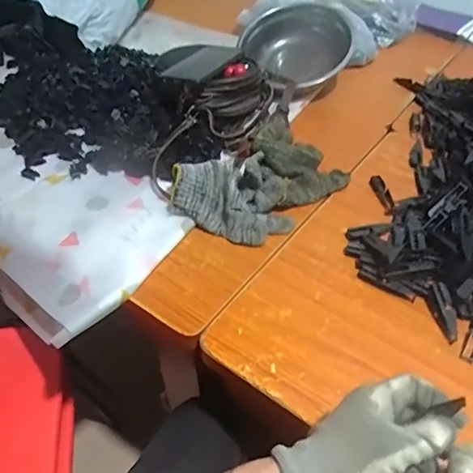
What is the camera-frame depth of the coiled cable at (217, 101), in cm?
68.3
